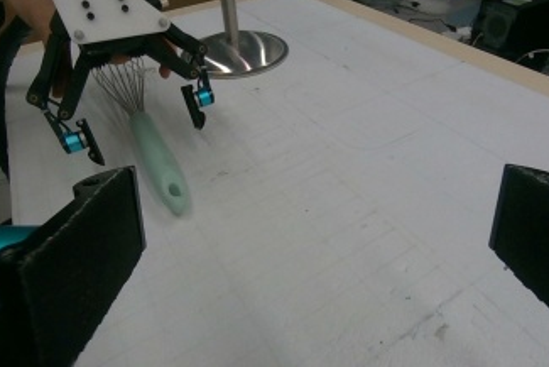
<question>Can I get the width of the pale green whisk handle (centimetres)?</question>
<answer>2.6 cm</answer>
